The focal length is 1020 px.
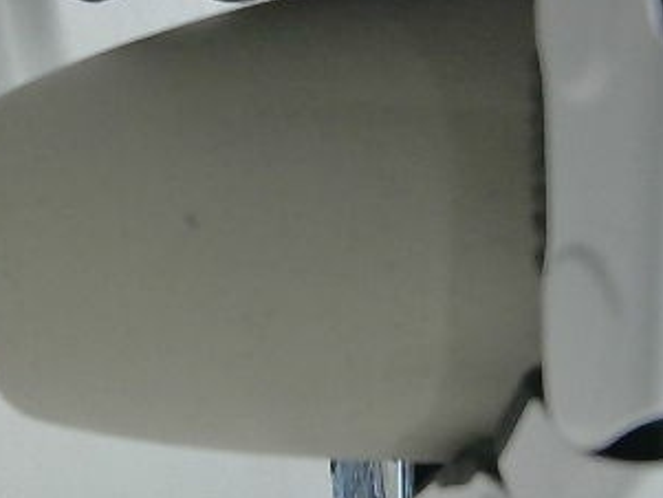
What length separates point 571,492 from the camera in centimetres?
9.1

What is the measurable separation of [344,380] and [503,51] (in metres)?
0.04

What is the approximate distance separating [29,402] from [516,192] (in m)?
0.07

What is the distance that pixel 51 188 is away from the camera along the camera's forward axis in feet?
0.39

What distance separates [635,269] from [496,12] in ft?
0.12

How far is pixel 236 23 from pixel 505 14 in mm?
32

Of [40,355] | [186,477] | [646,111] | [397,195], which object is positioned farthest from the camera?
[186,477]

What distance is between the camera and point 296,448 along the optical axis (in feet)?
0.38

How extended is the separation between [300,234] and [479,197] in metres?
0.02

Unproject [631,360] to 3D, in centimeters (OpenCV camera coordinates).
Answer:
(2.3, 0.9, 8.2)

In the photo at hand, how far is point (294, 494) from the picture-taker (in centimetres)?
59.1

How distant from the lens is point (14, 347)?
125 mm

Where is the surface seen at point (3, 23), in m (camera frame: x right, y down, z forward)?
(-0.088, -0.060, 0.264)

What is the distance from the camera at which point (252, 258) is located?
0.11 metres

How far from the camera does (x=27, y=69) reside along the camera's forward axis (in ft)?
0.91

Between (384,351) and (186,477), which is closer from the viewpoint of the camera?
(384,351)

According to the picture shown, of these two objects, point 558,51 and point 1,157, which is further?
point 1,157

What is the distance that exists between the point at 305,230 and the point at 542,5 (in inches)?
1.36

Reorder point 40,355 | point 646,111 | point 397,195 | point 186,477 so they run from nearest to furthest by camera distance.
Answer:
point 646,111 < point 397,195 < point 40,355 < point 186,477

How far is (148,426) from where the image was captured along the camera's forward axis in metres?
0.12

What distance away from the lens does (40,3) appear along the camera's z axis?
28.6 cm

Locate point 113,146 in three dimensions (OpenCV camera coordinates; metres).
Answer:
(-0.025, -0.012, 0.117)

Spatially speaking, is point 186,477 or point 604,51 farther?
point 186,477
